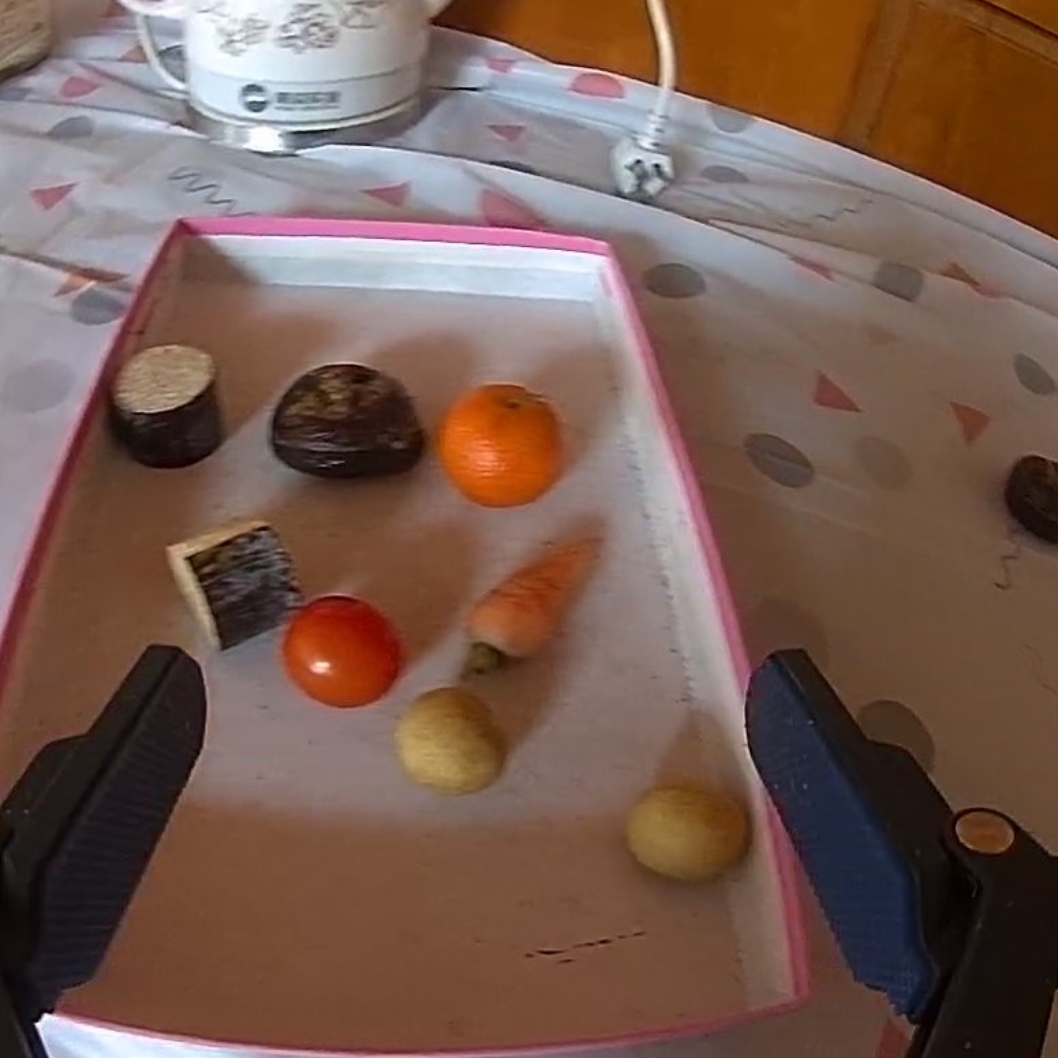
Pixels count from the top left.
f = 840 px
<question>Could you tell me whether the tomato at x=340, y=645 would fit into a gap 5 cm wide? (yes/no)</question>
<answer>Yes</answer>
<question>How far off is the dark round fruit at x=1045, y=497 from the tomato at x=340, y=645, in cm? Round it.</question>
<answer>About 30 cm, straight-line.</answer>
